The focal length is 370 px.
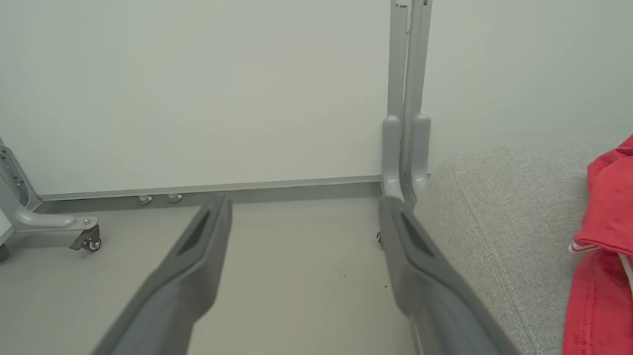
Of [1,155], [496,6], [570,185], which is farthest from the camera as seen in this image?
[1,155]

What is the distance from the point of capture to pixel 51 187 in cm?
93.8

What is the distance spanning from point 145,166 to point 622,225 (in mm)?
914

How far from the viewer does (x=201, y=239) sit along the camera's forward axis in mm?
92

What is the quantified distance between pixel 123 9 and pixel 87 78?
0.601 feet

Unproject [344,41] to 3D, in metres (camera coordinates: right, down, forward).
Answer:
(0.057, -0.279, 0.760)

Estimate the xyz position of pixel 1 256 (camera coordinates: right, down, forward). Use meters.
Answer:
(-0.799, 0.203, 0.871)

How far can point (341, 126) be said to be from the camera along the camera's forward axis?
86.0cm

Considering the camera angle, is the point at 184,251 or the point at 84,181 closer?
the point at 184,251

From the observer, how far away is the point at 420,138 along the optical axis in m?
0.86

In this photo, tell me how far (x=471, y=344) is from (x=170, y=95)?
85.3cm

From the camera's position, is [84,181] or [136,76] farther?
[84,181]

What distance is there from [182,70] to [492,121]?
0.69 m

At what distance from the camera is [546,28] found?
2.438 ft

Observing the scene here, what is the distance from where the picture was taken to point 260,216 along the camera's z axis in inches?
37.28

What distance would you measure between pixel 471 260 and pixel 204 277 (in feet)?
1.15

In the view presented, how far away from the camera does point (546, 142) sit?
0.48 metres

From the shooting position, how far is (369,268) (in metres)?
0.78

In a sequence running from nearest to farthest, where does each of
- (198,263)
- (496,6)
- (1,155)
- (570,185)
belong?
(198,263) → (570,185) → (496,6) → (1,155)

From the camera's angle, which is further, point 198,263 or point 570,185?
point 570,185

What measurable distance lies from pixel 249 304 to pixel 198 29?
1.857 ft

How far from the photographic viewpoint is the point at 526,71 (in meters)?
0.79

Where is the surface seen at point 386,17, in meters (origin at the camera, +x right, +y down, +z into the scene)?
(0.137, -0.316, 0.738)
